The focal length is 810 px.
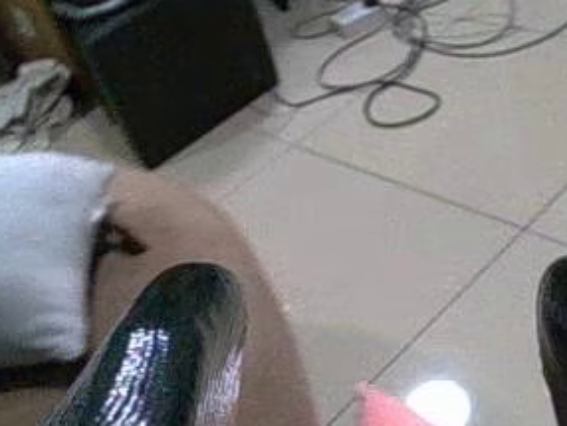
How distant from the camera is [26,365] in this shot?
2.259 ft

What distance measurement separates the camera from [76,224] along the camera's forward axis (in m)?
0.766

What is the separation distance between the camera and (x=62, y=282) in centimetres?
70.7

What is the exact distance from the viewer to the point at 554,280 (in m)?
0.094

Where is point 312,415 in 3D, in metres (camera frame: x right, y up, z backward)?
(0.027, -0.196, -0.783)

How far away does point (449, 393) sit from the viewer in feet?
3.467

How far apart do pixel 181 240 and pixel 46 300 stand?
181 millimetres

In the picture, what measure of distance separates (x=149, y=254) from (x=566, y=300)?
0.741 metres

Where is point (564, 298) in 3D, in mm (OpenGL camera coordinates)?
(31, -10, -89)

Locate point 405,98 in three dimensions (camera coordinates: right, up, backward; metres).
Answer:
(0.241, 0.227, -1.612)

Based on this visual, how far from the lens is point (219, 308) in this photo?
0.086 metres

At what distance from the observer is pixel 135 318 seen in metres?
0.079

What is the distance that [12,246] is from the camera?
698 millimetres

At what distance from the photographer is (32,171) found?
78.0cm
